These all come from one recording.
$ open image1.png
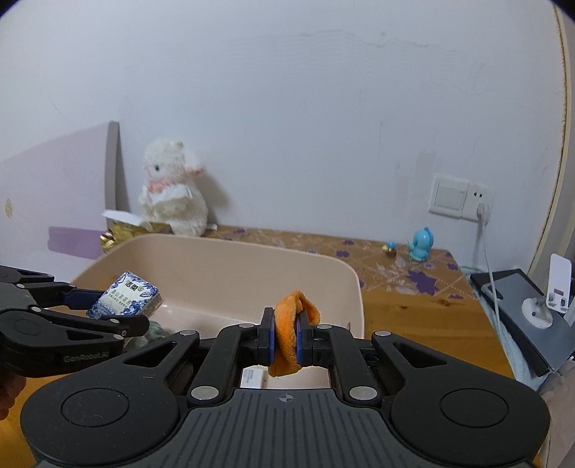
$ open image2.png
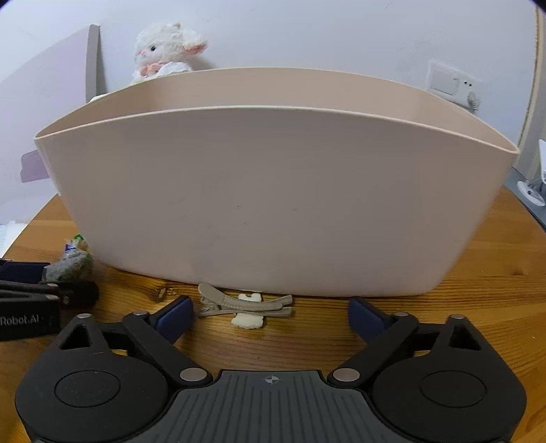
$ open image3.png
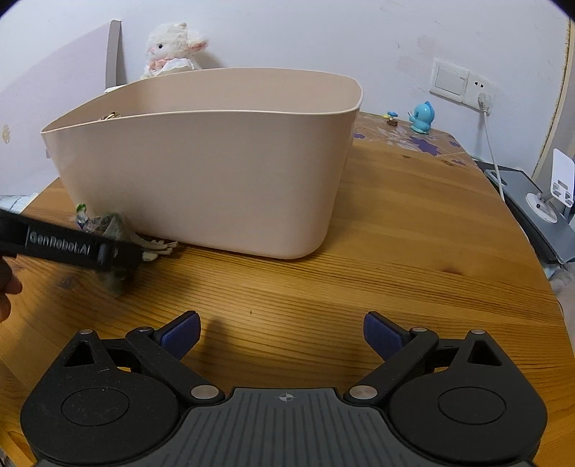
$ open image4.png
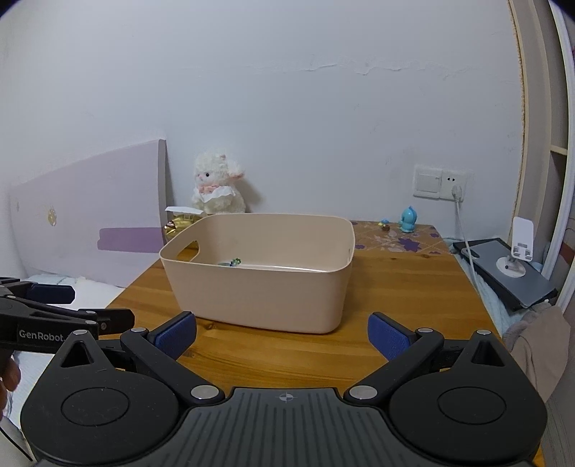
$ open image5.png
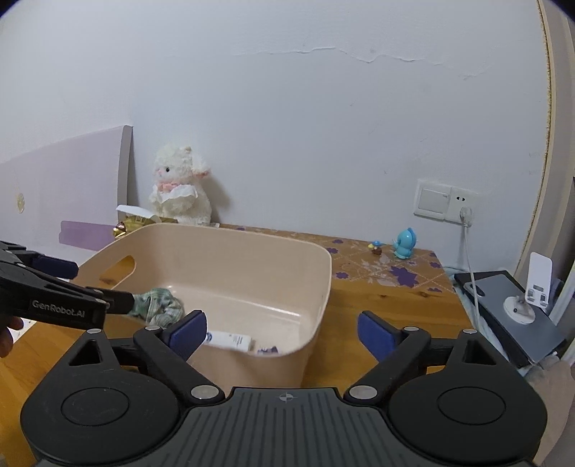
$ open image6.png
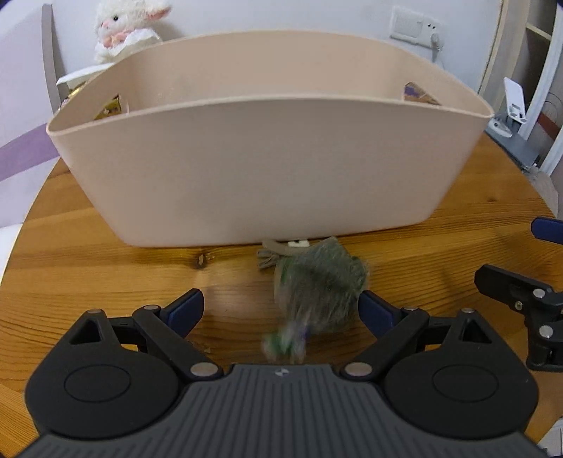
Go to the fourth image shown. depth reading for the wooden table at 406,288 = 48.1 cm
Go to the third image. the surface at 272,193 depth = 15.7 cm
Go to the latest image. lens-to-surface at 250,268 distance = 18.7 cm
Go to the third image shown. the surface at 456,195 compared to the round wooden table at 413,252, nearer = the round wooden table at 413,252
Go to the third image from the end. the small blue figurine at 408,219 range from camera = 69.1 cm
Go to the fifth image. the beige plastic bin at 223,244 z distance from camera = 39.4 cm
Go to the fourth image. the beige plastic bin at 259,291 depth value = 35.3 cm
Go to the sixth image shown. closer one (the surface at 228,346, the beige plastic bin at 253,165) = the beige plastic bin at 253,165
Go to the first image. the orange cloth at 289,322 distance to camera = 11.0 cm
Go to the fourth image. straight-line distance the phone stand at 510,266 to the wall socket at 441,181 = 32.9 cm
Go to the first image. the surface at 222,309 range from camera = 36.7 cm
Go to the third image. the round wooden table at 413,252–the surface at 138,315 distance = 23.6 cm
